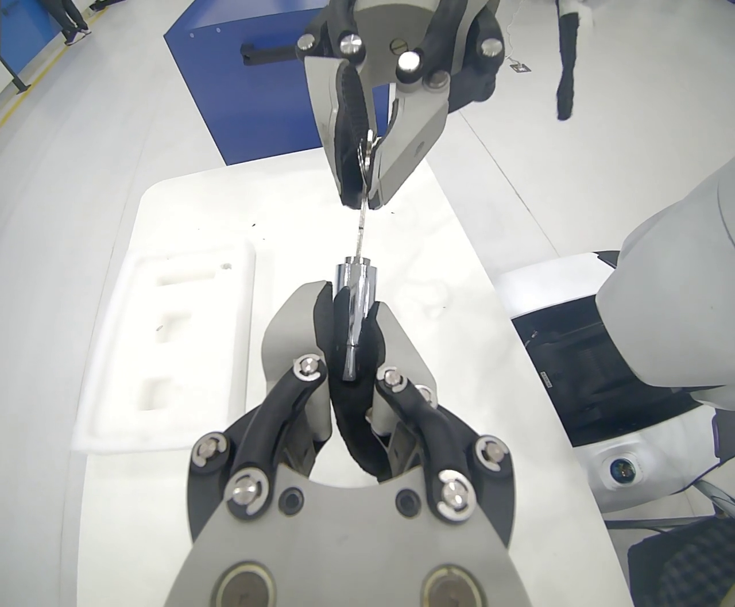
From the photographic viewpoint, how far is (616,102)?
5.590 ft

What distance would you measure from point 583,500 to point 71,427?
58.27 inches

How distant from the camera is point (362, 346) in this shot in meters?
0.110

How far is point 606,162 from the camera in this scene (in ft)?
4.729

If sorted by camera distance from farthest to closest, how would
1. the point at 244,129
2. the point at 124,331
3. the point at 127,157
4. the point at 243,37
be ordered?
the point at 127,157 → the point at 244,129 → the point at 243,37 → the point at 124,331

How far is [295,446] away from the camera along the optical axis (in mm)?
82

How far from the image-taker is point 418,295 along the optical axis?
16.25 inches

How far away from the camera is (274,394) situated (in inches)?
3.17

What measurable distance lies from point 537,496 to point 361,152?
380mm

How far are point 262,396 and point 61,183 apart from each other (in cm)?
235.1

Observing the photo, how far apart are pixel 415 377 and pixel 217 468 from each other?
2.42 inches

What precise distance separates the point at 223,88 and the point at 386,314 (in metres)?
0.661

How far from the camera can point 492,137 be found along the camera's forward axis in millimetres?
1568

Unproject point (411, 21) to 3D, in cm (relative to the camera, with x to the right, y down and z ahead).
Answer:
(2.4, -11.5, 10.2)

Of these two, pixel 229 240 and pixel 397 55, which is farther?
pixel 229 240

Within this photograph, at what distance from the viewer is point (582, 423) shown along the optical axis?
612 mm

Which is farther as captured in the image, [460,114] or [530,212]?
[460,114]

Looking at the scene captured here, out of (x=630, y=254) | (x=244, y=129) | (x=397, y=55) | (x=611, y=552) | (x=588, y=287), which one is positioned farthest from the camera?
(x=588, y=287)

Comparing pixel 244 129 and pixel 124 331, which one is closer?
pixel 124 331

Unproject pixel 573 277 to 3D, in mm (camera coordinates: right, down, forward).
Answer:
(582, -83, 697)

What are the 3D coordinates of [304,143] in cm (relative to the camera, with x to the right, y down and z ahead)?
(-10.8, -38.2, 62.2)

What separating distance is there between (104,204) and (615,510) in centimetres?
238.5

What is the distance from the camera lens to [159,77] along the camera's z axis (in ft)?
7.087
